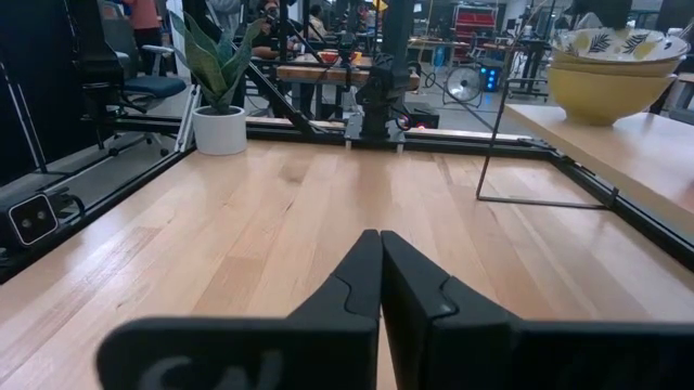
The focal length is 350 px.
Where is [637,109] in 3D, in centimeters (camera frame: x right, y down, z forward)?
(29.7, -8.7, 35.2)

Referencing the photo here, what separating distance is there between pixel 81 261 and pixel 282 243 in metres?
0.22

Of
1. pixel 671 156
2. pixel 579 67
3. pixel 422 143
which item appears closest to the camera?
pixel 671 156

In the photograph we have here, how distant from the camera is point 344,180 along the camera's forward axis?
2.005ft

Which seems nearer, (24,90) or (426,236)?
(426,236)

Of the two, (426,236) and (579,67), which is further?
(426,236)

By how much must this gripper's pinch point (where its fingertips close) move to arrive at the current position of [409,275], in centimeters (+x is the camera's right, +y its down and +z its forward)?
(0.3, -0.1, -3.4)

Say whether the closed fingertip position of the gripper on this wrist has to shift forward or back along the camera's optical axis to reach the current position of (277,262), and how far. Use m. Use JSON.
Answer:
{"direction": "forward", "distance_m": 0.296}

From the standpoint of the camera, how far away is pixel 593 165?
0.30 m

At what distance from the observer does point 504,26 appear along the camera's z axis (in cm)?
436.0

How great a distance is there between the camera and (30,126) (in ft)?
6.50

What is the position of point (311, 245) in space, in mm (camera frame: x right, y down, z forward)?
(-40, 62, 439)

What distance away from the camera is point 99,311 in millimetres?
327

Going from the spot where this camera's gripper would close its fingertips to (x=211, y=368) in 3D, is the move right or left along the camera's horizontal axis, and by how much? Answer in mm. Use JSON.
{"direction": "left", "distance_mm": 24}

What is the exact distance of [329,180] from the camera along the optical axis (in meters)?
0.61

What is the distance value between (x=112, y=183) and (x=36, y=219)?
0.14 meters

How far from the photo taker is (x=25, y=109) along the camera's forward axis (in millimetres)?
1946

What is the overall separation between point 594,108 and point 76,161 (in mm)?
2707

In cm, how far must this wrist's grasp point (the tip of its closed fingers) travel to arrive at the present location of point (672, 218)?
23.1

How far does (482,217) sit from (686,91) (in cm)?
386.3

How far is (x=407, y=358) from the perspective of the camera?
76 mm

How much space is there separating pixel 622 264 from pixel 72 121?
286.3 centimetres

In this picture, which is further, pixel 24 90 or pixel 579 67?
pixel 24 90

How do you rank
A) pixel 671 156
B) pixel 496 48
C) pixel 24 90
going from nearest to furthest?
pixel 671 156 → pixel 24 90 → pixel 496 48

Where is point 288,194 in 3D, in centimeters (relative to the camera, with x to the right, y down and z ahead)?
(-8.7, -0.2, 55.3)

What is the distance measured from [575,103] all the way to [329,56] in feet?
5.84

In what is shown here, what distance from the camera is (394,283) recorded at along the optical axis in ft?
0.27
